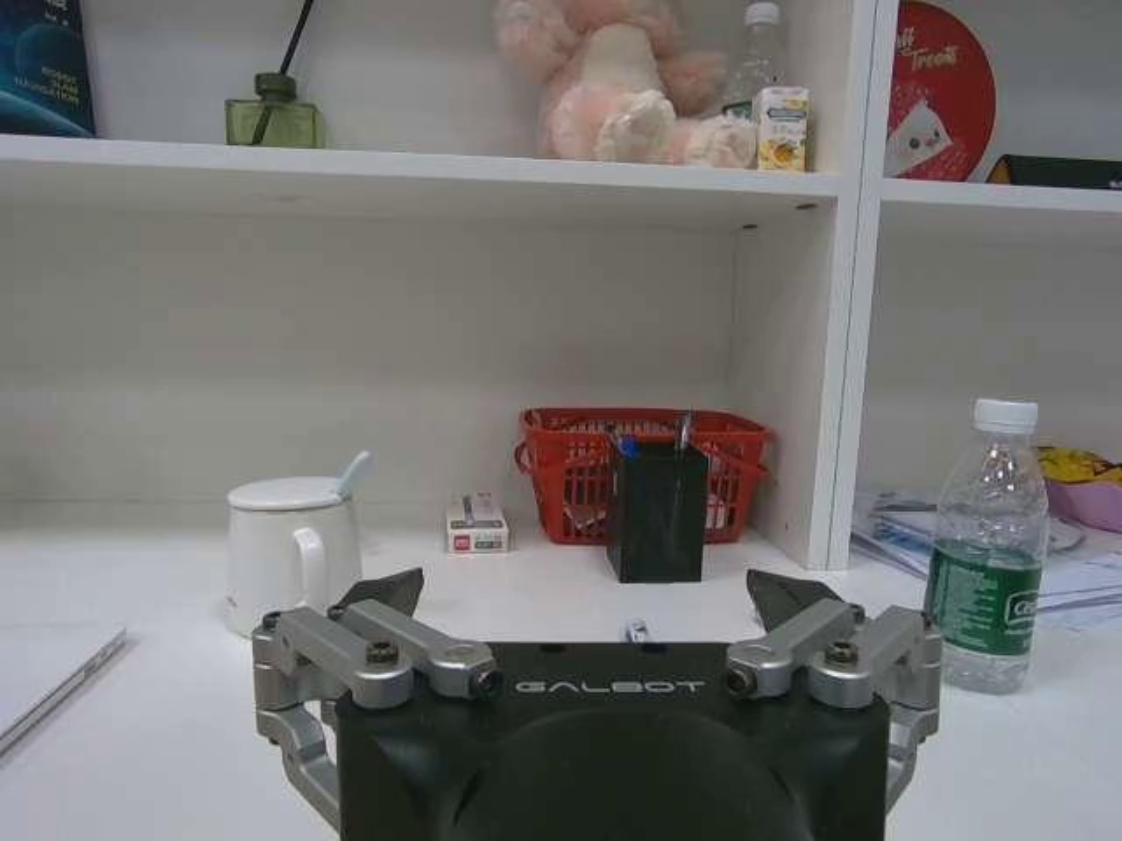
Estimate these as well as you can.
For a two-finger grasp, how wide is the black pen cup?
7.7 centimeters.
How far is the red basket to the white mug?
28.4 centimeters.
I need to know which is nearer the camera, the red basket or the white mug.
The white mug.
